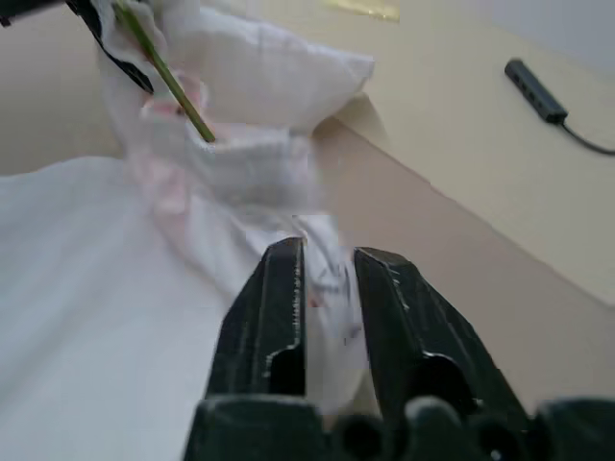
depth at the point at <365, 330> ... 8.5 centimeters
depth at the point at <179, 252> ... 19.0 centimeters
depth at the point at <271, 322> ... 6.3 centimeters
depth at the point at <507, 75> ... 39.7 centimeters
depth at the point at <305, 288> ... 7.0 centimeters
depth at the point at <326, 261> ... 10.4 centimeters
